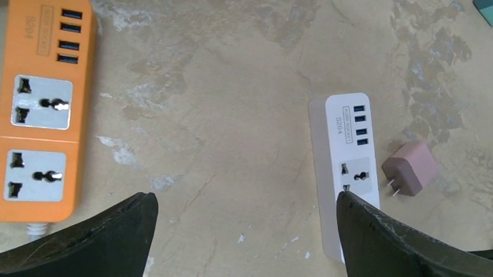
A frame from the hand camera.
Input: Scanning this image right to left, as in Arabic, would you reach the orange power strip located at x=50, y=36 after or before the centre?
Output: After.
Input: Would the left-right distance between the orange power strip located at x=50, y=36 and the plug located at x=409, y=167 start shrinking if the orange power strip located at x=50, y=36 rolled toward the left of the picture?
Output: No.
